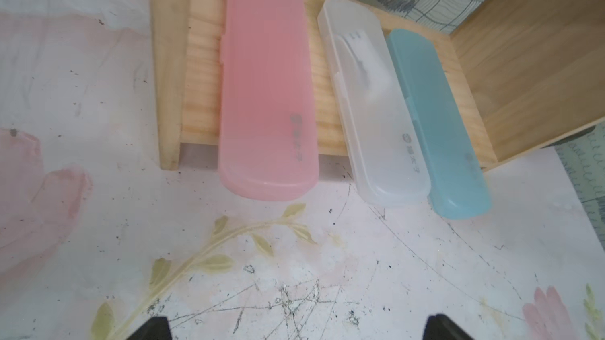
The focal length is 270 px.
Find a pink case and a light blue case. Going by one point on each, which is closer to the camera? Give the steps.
Pink case: at (268, 145), depth ≈ 19.7 cm
Light blue case: at (459, 195), depth ≈ 26.4 cm
Compare the depths: 19.7 < 26.4
Closer to the camera: pink case
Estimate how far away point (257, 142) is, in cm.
19.4
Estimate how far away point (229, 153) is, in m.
0.182
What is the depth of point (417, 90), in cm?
30.3
